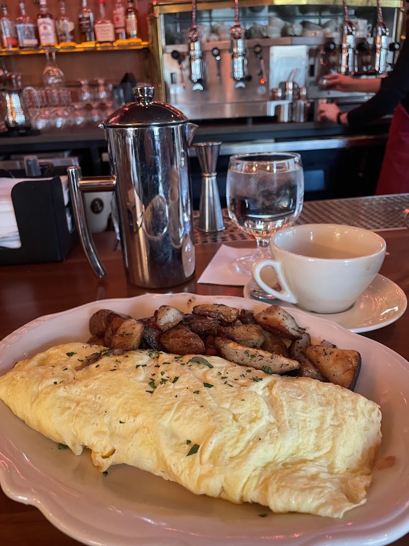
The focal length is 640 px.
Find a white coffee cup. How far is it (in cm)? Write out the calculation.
Pixel: (322, 265)
Endpoints: (251, 274), (384, 255)
Size in pixels = sqrt((384 - 251)^2 + (274 - 255)^2) = 134 px
Real size: about 13.0 cm
Depth = focal length * real size / size in pixels = 640 * 13.0 / 134 = 62.1 cm
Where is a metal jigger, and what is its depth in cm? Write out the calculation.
Pixel: (209, 188)
Endpoints: (206, 142), (211, 230)
Size in pixels = sqrt((211 - 206)^2 + (230 - 142)^2) = 88 px
Real size: about 12.3 cm
Depth = focal length * real size / size in pixels = 640 * 12.3 / 88 = 89.5 cm
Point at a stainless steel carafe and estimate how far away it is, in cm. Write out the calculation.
Pixel: (145, 191)
Endpoints: (140, 87), (150, 286)
Size in pixels = sqrt((150 - 140)^2 + (286 - 87)^2) = 199 px
Real size: about 21.3 cm
Depth = focal length * real size / size in pixels = 640 * 21.3 / 199 = 68.5 cm
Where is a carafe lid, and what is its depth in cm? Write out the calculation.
Pixel: (144, 112)
Endpoints: (107, 117), (180, 111)
Size in pixels = sqrt((180 - 107)^2 + (117 - 111)^2) = 73 px
Real size: about 7.5 cm
Depth = focal length * real size / size in pixels = 640 * 7.5 / 73 = 65.8 cm
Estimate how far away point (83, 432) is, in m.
0.471
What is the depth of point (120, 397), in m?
0.488
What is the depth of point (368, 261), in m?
0.593
